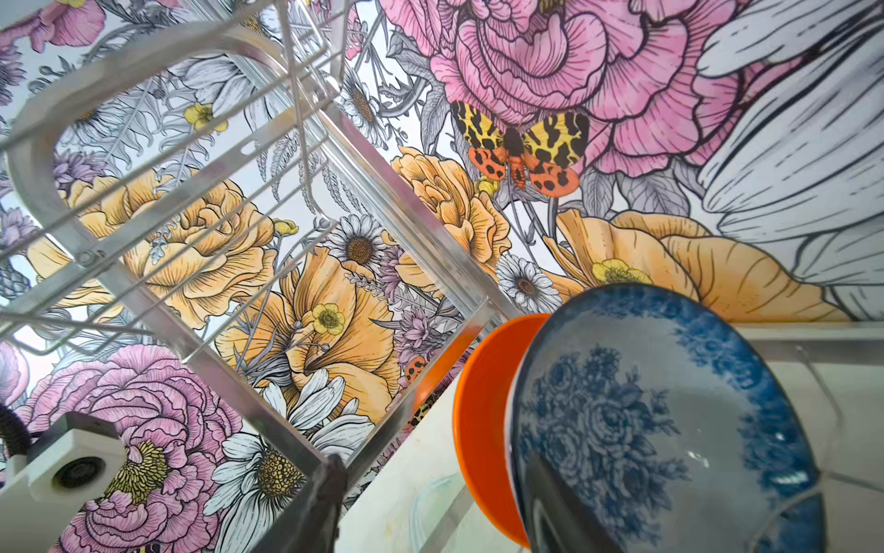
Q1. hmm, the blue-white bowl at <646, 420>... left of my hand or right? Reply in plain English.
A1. I'd say right.

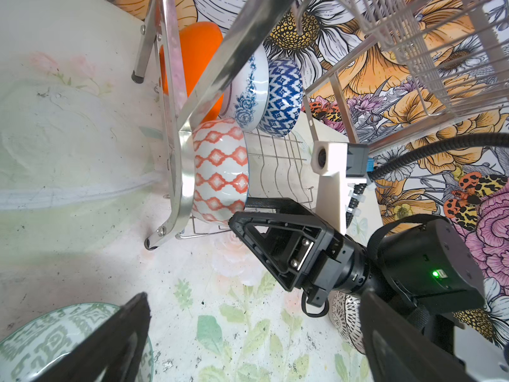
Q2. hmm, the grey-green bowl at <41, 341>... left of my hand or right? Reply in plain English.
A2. I'd say left.

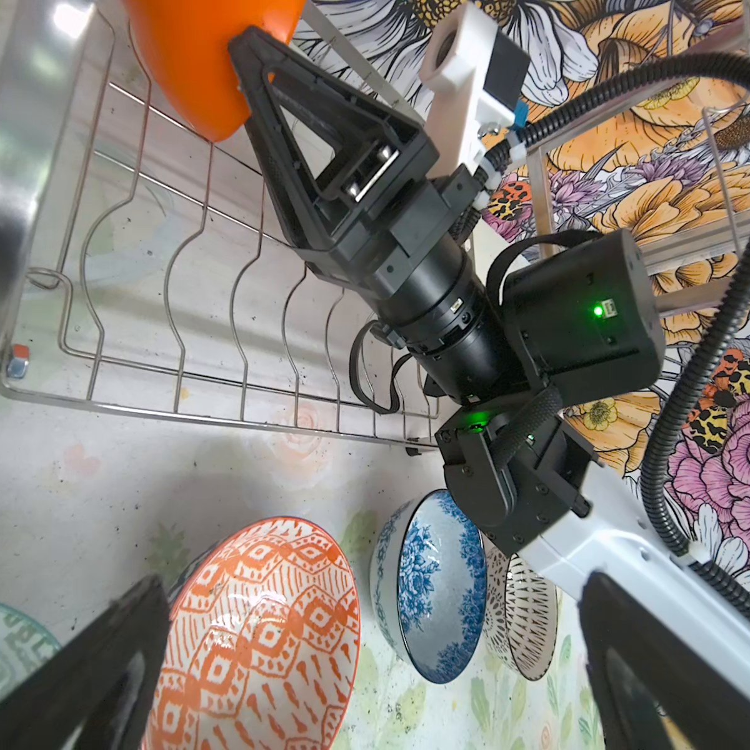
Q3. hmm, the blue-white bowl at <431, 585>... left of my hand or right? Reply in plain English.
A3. I'd say right.

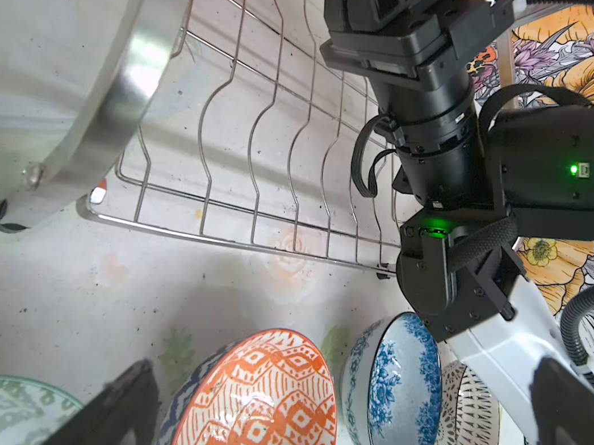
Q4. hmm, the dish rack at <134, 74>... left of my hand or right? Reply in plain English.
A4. I'd say left.

